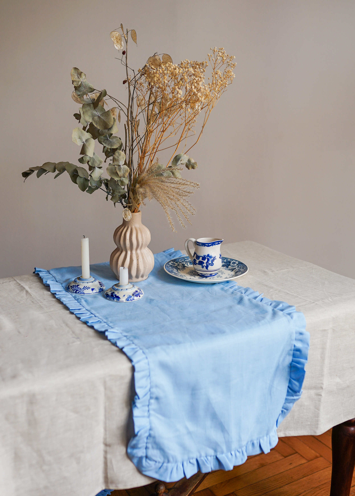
From where this photo was taken, how far away is the blue and white candle holder at pixel <123, 293> (feet)? Digits only.
5.7
Camera-to-spot at pixel <330, 345> range (feet)? Digits only.
5.5
Please report the distance between the lens and the dried flower bouquet. (Unit: feet) Digits only.
6.0
What distance separates the ribbed cream vase at pixel <132, 249> from the camera (feet)? Digits only.
6.1
I wonder if the blue and white ceramic plate is further away from the camera than the blue linen table runner. Yes or no?
yes
Depth estimate for the spot at pixel <172, 339>, please. (Unit: feet) Digits only.
4.9
